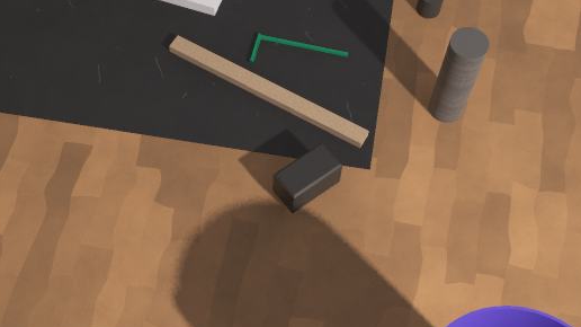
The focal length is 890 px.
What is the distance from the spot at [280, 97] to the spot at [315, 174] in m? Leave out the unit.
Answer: 0.08
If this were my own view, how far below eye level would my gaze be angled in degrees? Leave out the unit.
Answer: 61
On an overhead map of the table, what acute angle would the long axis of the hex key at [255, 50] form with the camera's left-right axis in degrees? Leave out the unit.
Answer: 13
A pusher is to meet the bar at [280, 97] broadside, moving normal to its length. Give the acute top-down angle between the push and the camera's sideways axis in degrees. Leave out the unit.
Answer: 64
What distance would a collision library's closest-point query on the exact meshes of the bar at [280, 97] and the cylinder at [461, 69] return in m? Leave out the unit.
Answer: 0.05
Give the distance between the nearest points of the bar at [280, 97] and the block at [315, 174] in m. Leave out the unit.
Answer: 0.02
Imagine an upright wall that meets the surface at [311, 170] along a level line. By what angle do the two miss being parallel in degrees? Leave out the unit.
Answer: 90
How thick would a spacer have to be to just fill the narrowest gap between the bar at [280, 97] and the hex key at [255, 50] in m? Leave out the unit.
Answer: 0.01
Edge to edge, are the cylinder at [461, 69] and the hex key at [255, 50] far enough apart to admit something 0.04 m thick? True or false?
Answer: True
